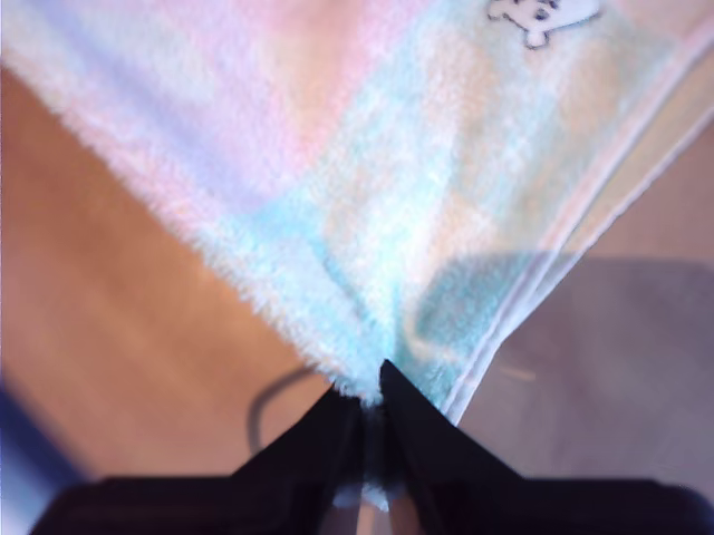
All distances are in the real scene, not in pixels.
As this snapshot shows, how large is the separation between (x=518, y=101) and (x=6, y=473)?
0.695ft

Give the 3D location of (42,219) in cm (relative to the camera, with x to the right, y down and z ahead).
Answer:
(-11.2, -1.8, 17.6)

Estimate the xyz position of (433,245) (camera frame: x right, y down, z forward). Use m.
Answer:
(0.022, -0.008, 0.159)

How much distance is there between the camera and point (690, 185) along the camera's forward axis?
16.4cm

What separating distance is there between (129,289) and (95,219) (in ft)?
0.090

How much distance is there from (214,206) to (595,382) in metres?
0.136

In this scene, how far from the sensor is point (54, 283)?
175 mm

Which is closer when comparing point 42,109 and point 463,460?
point 463,460

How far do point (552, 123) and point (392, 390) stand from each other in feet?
0.338

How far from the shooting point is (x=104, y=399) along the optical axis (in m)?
0.173

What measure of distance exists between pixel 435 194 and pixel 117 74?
11.3cm

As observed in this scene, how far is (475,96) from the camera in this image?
6.28 inches

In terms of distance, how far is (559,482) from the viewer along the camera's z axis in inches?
2.23

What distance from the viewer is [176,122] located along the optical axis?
167mm

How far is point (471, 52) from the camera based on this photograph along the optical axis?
0.526ft

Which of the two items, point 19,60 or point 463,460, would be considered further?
point 19,60

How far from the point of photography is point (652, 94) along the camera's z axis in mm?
161

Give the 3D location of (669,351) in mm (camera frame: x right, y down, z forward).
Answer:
(98, 26, 163)

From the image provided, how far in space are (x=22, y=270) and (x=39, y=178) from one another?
0.106 feet

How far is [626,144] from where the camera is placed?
162 millimetres

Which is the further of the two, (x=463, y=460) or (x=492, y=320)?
(x=492, y=320)
